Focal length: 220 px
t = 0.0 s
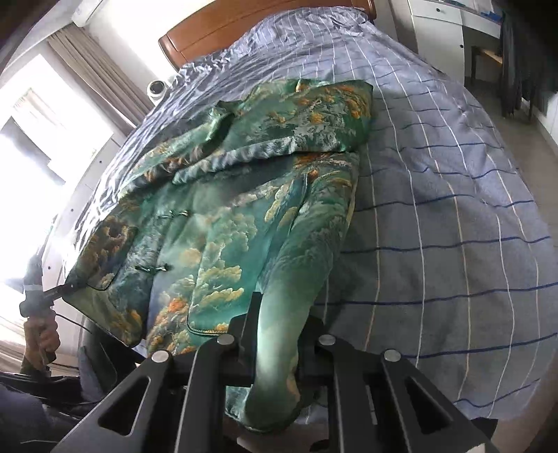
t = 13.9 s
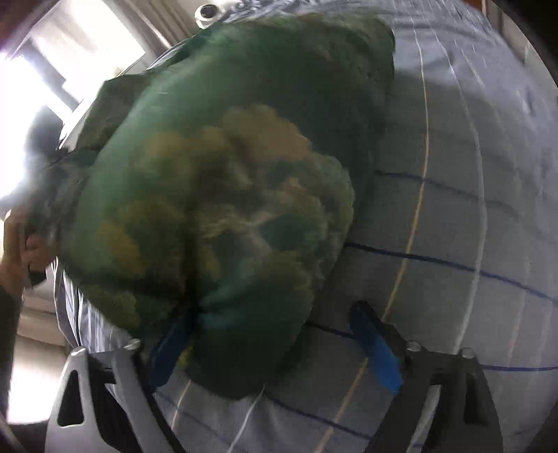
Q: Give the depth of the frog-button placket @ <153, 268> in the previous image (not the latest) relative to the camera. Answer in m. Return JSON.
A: {"estimate_m": 0.275}
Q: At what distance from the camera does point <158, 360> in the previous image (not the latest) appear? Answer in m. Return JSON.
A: {"estimate_m": 0.062}
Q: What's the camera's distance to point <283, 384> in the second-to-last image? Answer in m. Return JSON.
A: {"estimate_m": 0.064}
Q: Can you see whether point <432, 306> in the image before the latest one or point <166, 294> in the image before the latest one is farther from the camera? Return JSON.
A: {"estimate": "point <166, 294> in the image before the latest one"}
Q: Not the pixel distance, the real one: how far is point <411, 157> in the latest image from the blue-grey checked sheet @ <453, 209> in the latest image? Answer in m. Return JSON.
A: {"estimate_m": 0.048}
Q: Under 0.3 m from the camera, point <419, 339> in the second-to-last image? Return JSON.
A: {"estimate": true}
